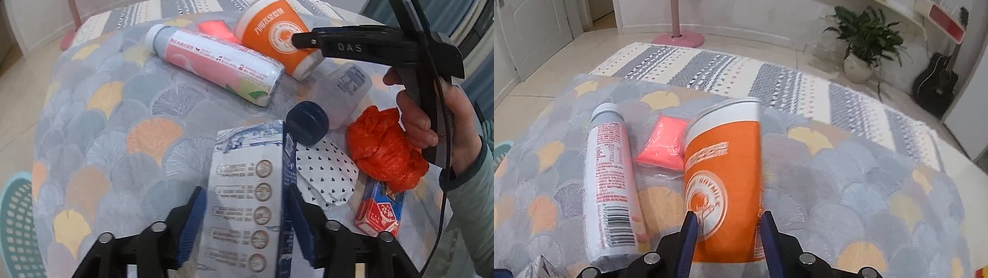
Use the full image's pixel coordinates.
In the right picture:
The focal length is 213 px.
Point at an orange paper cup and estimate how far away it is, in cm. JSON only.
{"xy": [723, 181], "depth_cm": 12.9}
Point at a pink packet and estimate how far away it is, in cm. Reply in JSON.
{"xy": [665, 143], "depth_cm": 19.9}
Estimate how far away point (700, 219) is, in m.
0.126
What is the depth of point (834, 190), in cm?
20.0
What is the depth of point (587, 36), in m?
1.499
